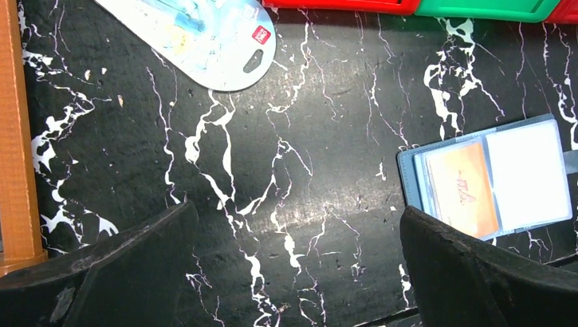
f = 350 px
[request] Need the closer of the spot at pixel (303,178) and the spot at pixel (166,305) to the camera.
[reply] spot at pixel (166,305)
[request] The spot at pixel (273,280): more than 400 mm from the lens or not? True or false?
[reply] False.
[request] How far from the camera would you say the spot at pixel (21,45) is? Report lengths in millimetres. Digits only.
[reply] 251
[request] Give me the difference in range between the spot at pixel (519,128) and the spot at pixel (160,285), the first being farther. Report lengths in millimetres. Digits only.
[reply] 191
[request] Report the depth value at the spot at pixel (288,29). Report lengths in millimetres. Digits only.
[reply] 281
